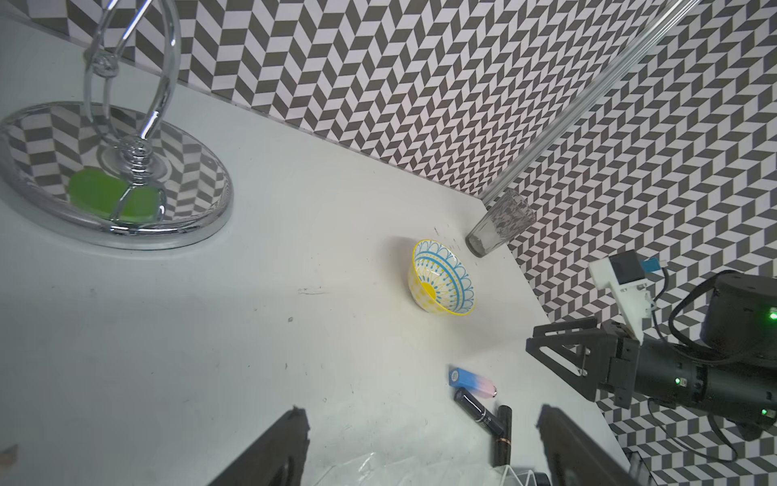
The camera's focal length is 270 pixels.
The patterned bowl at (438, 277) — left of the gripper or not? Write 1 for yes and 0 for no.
0
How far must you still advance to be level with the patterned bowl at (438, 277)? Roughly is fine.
Around 13 in.
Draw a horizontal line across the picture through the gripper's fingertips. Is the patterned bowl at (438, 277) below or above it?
Above.
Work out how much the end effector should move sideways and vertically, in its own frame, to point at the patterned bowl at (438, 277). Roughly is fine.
2 in to the right, 5 in down.
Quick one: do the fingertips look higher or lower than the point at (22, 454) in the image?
Higher.
